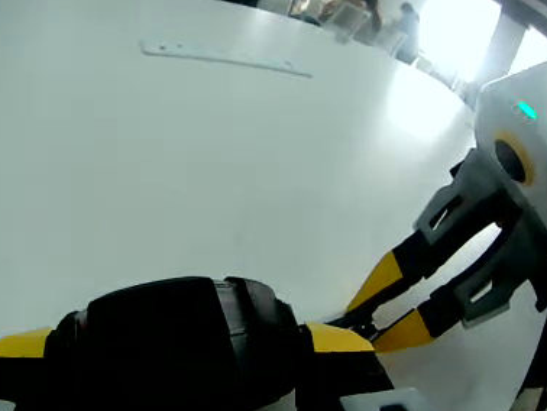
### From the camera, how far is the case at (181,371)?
3 inches

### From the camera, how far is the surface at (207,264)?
7 inches

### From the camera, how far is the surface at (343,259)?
9 inches

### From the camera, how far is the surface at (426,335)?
6 inches

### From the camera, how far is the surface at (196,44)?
17 inches

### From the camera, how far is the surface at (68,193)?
7 inches

